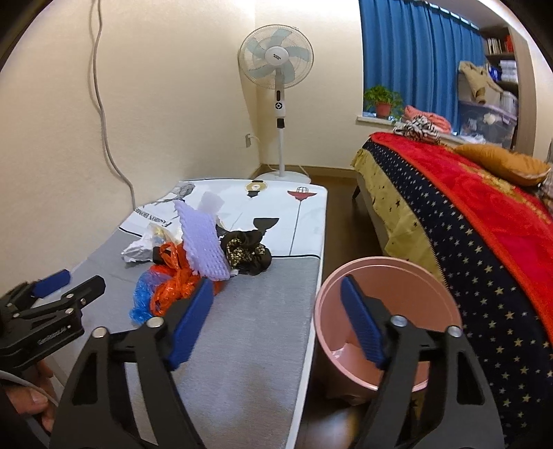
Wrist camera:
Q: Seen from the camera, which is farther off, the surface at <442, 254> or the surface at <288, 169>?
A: The surface at <288, 169>.
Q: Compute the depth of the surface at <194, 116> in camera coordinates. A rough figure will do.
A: Approx. 681 mm.
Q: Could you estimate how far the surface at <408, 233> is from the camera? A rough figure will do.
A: Approx. 440 mm.
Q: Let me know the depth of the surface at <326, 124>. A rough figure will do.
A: Approx. 1385 mm.
